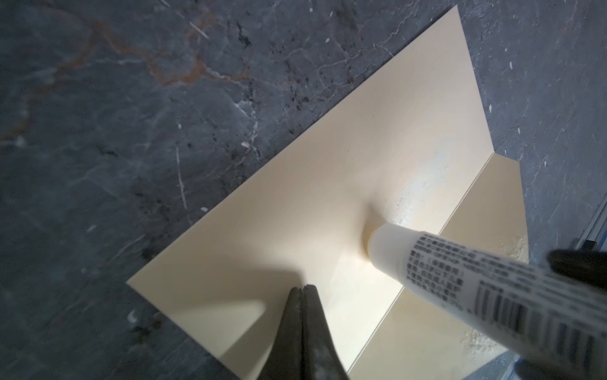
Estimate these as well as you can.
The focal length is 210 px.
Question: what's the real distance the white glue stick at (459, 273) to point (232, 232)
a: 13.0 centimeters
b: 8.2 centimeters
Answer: b

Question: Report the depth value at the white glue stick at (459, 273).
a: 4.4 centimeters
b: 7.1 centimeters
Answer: b

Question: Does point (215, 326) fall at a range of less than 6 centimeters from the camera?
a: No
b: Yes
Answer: a

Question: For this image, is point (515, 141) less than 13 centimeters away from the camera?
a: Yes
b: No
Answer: b

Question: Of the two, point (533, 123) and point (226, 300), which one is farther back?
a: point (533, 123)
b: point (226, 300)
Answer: a

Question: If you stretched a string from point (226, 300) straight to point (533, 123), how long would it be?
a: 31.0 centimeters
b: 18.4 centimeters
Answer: a

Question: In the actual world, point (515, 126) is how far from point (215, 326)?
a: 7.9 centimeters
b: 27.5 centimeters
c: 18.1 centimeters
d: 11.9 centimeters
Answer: b

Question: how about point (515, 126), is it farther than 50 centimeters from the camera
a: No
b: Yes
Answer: a

